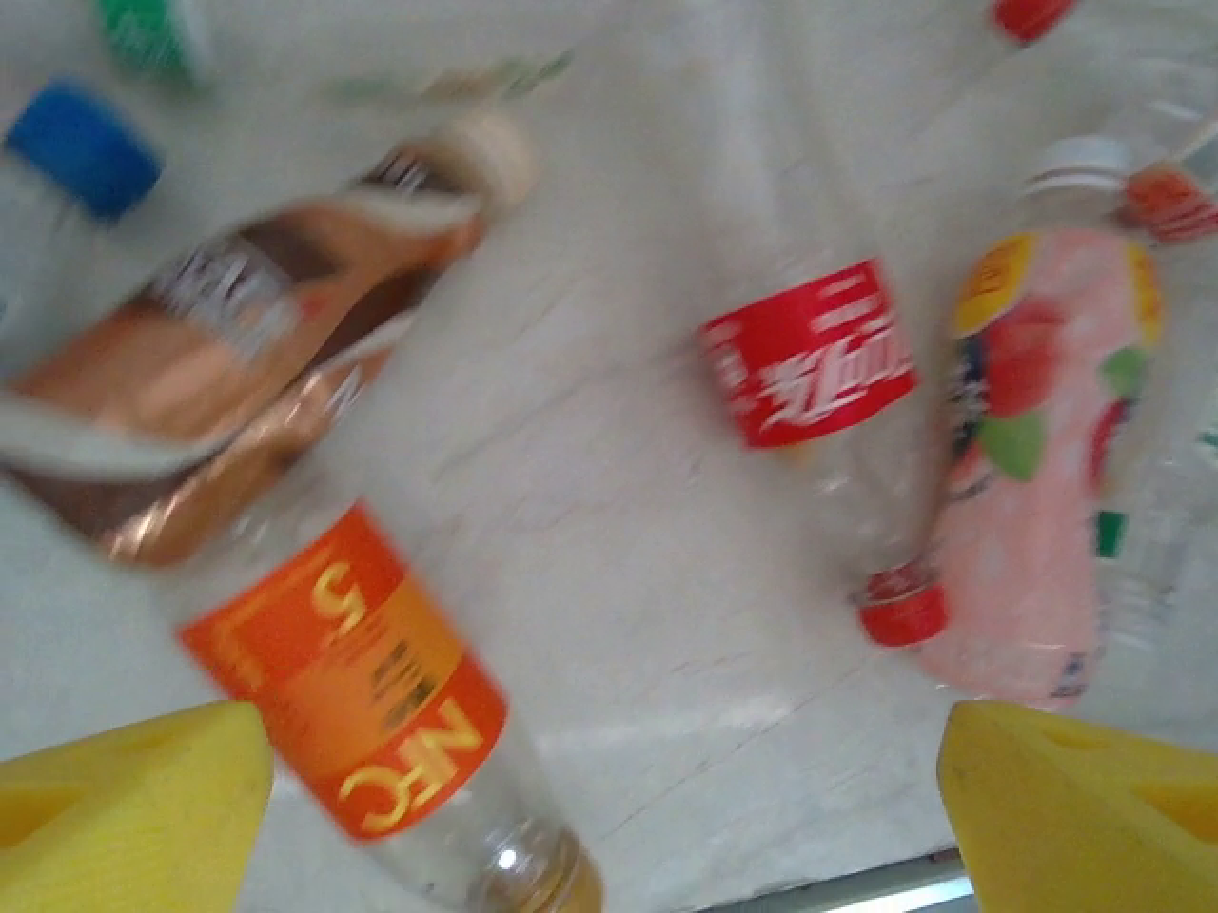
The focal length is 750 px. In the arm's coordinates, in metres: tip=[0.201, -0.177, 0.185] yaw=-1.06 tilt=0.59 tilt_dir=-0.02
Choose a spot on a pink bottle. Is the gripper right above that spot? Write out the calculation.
Pink bottle: pixel (1059, 314)
Spot straight below the gripper: (441, 587)
Offset right in the picture: about 0.200 m
Offset up in the picture: about 0.091 m
Picture right, in the arm's axes = (cos(yaw), sin(yaw)) = (cos(-1.06), sin(-1.06)) = (0.489, -0.872)
Picture up, in the arm's axes = (-sin(yaw), cos(yaw)) = (0.872, 0.489)
Move = offset right * picture right + offset up * picture up = 0.200 * (0.489, -0.872) + 0.091 * (0.872, 0.489) = (0.177, -0.130) m
Target = tip + move = (0.201, -0.177) + (0.177, -0.130) = (0.378, -0.307) m
Distance to move = sqrt(0.177^2 + (-0.130)^2) = 0.220 m
Lined up (within 0.02 m)? 0.220 >= 0.02, so no
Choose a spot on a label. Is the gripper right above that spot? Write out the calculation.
Label: pixel (377, 704)
Spot straight below the gripper: (441, 587)
Offset right in the picture: about -0.023 m
Offset up in the picture: about -0.020 m
Picture right, in the arm's axes = (cos(yaw), sin(yaw)) = (cos(-1.06), sin(-1.06)) = (0.489, -0.872)
Picture up, in the arm's axes = (-sin(yaw), cos(yaw)) = (0.872, 0.489)
Move = offset right * picture right + offset up * picture up = -0.023 * (0.489, -0.872) + (-0.020) * (0.872, 0.489) = (-0.029, 0.010) m
Target = tip + move = (0.201, -0.177) + (-0.029, 0.010) = (0.172, -0.167) m
Distance to move = sqrt((-0.029)^2 + 0.010^2) = 0.031 m
Lined up (within 0.02 m)? 0.031 >= 0.02, so no
